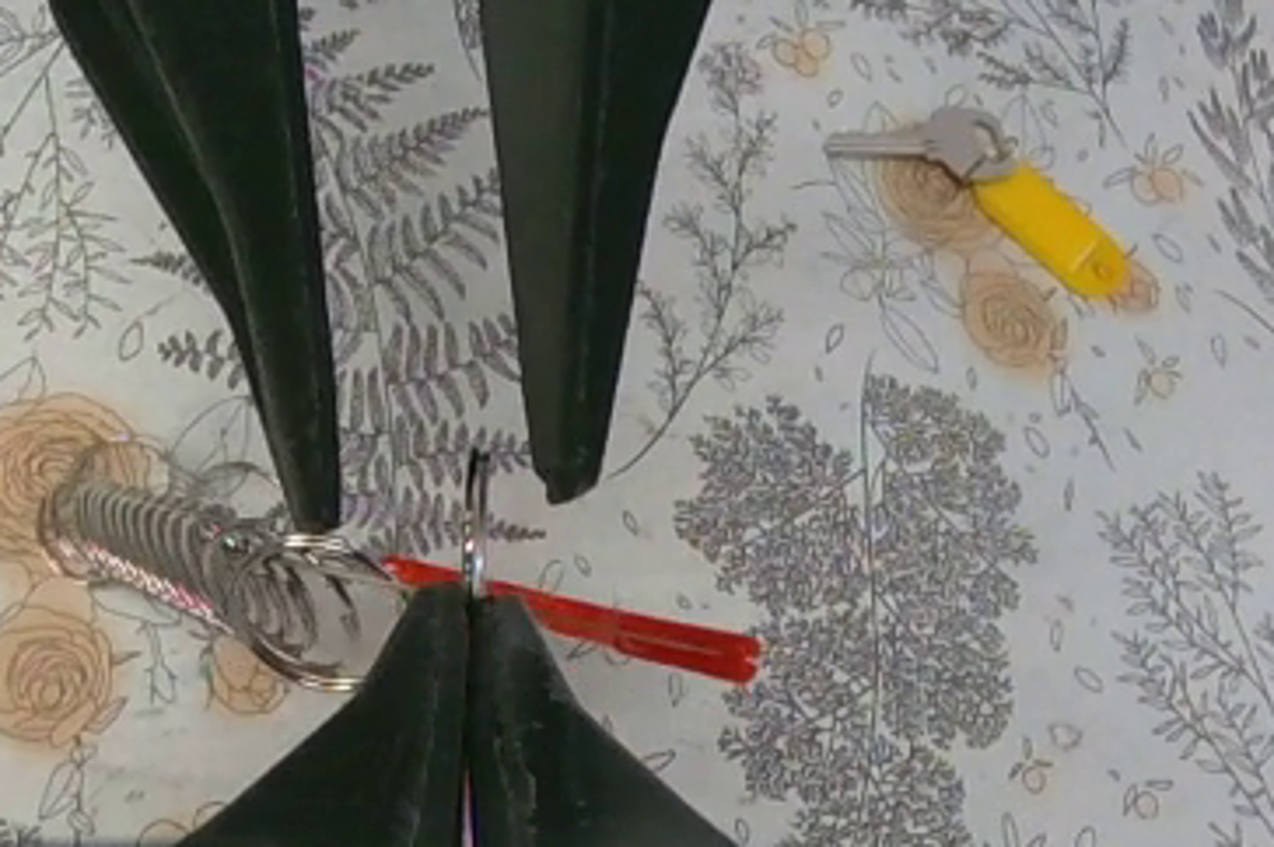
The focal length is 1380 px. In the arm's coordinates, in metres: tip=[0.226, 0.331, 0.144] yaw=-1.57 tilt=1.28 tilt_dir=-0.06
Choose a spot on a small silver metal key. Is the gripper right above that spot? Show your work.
Small silver metal key: pixel (967, 141)
Where the gripper would land: (340, 810)
Offset right in the image ≈ 0.158 m
Offset up in the image ≈ 0.178 m
Image right, in the arm's axes = (cos(yaw), sin(yaw)) = (cos(-1.57), sin(-1.57)) = (0.001, -1.000)
Image up, in the arm's axes = (-sin(yaw), cos(yaw)) = (1.000, 0.001)
Move = offset right × image right + offset up × image up = 0.158 × (0.001, -1.000) + 0.178 × (1.000, 0.001) = (0.178, -0.158) m
New position = tip + move = (0.226, 0.331) + (0.178, -0.158) = (0.404, 0.173) m
Length of the move = √(0.178² + (-0.158)²) = 0.238 m
Lined up (within 0.02 m)? 0.238 ≥ 0.02, so no
